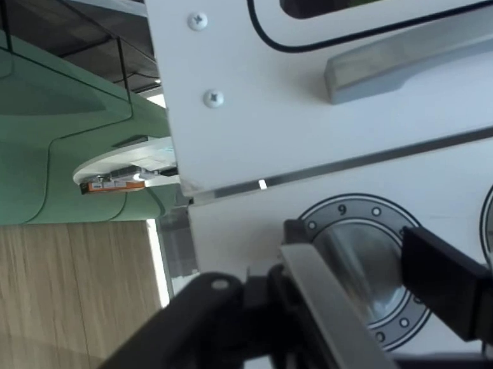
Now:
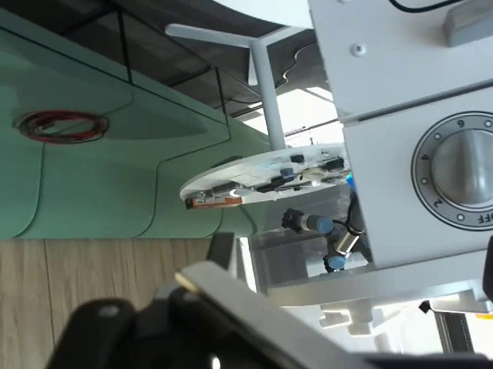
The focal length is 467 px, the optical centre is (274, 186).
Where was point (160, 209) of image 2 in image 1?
[53, 192]
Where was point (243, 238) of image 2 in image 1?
[150, 220]
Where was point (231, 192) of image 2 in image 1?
[135, 176]
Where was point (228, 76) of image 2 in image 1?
[131, 47]
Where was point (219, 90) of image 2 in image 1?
[121, 62]
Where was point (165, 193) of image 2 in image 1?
[59, 174]
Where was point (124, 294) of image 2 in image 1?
[11, 287]
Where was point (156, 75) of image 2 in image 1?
[46, 42]
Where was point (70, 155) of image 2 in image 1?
out of view
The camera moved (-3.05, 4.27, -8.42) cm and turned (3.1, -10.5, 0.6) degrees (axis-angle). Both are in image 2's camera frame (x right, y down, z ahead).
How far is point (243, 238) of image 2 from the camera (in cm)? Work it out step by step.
In image 1: (150, 220)
Lens distortion: small
Corrected for the turn = (150, 220) rotated by (-3.1, 10.5, -0.6) degrees = (238, 245)
Disparity in y = 245 − 238 = 7 px, too small to triangulate
Depth by eye ≈ 352.4 cm
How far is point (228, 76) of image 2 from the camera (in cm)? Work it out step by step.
In image 1: (131, 47)
Lens distortion: small
Corrected for the turn = (131, 47) rotated by (-3.1, 10.5, -0.6) degrees = (221, 80)
Disparity in x = 221 − 228 = -7 px, too small to triangulate
Depth by eye ≈ 262.1 cm
